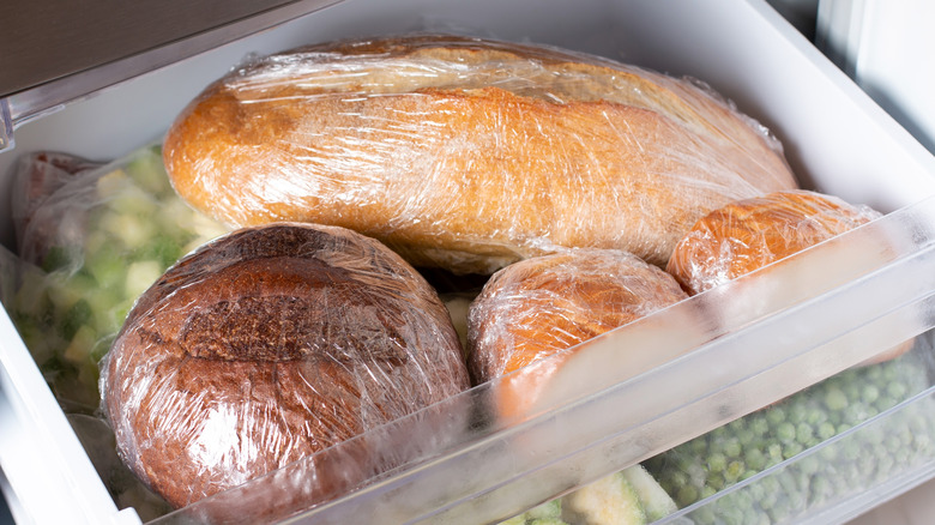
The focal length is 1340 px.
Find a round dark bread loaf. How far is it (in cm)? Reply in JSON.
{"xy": [273, 356], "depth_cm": 54.8}
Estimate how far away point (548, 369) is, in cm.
54.4
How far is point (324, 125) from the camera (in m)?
0.655
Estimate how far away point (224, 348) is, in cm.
55.2
